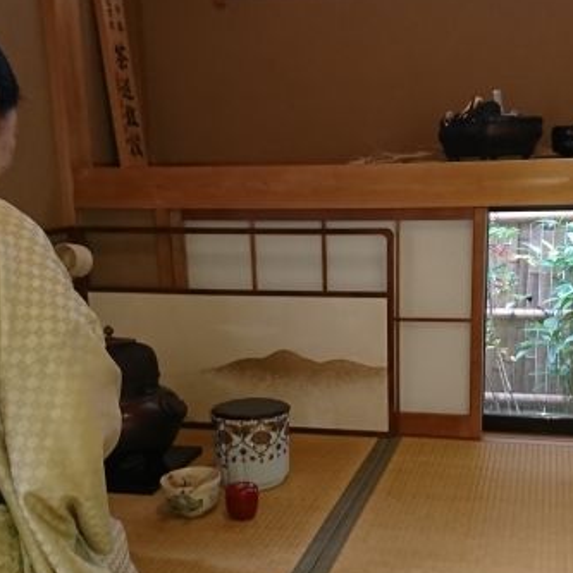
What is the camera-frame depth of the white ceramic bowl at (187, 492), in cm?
236.7
